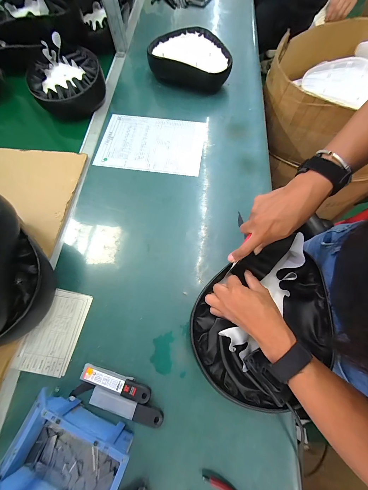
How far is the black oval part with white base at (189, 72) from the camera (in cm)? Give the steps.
Edges: (147, 60), (232, 60)
Real size ≈ 28.6 cm
Size in the image = 232 − 147 = 85 px
Focal length ≈ 200 px
Depth = focal length × real size ÷ size in the image = 200 × 28.6 ÷ 85 = 67.3 cm
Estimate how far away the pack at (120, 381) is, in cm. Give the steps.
Edges: (83, 369), (150, 396)
Real size ≈ 13.0 cm
Size in the image = √((150 − 83)² + (396 − 369)²) = 72 px
Depth = focal length × real size ÷ size in the image = 200 × 13.0 ÷ 72 = 36.1 cm
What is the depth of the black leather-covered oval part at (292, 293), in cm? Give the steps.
Edges: (297, 232), (297, 413)
Real size ≈ 30.2 cm
Size in the image = 413 − 232 = 181 px
Depth = focal length × real size ÷ size in the image = 200 × 30.2 ÷ 181 = 33.4 cm
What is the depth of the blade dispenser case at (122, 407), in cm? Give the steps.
Edges: (91, 395), (163, 421)
Real size ≈ 13.1 cm
Size in the image = √((163 − 91)² + (421 − 395)²) = 77 px
Depth = focal length × real size ÷ size in the image = 200 × 13.1 ÷ 77 = 34.0 cm
